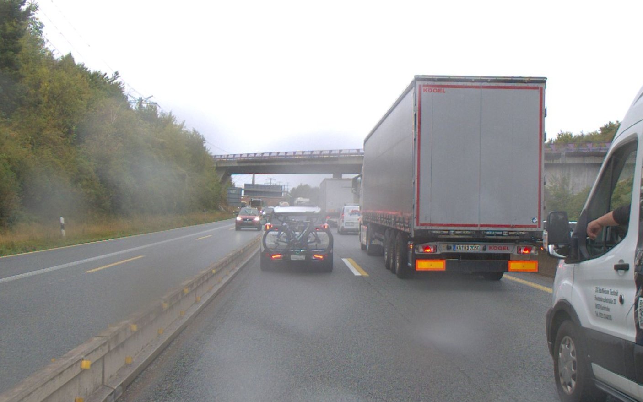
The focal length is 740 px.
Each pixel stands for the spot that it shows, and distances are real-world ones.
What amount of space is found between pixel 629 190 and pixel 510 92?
9.08 meters

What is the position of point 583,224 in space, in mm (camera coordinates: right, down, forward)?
(1965, 164, 5545)

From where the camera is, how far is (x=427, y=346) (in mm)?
8357

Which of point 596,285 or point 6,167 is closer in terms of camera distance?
point 596,285

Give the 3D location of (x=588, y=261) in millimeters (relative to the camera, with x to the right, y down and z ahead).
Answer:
(2040, 439, 5635)

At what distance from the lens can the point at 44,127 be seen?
3986cm

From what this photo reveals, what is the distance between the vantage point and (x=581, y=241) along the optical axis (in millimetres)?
5514

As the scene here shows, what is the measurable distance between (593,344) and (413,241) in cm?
856

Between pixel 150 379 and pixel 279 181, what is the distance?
1072 centimetres

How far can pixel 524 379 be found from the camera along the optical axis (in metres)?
6.70

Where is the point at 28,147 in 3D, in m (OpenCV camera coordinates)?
(-15.83, -2.77, 39.92)

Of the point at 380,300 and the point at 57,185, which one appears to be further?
the point at 57,185

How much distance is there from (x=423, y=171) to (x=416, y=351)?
6441 millimetres

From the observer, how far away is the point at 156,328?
25.1 feet

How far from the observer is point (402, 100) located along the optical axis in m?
14.2

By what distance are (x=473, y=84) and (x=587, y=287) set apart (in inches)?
352

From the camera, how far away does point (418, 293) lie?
13890mm

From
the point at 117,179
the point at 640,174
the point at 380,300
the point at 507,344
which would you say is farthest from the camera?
the point at 117,179

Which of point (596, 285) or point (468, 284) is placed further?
point (468, 284)

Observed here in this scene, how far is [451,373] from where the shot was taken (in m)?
6.99

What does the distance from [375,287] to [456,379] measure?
25.6 ft

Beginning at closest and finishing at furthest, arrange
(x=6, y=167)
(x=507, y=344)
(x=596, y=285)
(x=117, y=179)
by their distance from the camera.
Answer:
1. (x=596, y=285)
2. (x=507, y=344)
3. (x=6, y=167)
4. (x=117, y=179)

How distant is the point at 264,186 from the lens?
1700 centimetres
